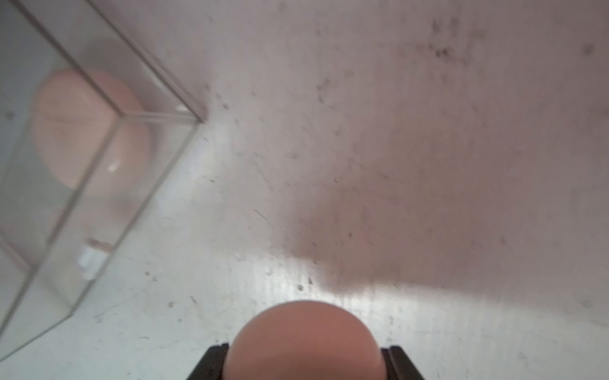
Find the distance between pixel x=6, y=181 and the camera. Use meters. It's 0.163 meters away.
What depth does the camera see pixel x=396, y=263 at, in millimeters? Approximately 118 millimeters.
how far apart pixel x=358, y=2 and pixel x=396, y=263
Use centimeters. Somewhere around 9.7 centimeters.
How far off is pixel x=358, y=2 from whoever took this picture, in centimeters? Depth: 10.6 centimeters.
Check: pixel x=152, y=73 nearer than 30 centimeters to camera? Yes.
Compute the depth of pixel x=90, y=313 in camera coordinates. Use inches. 6.6 inches.
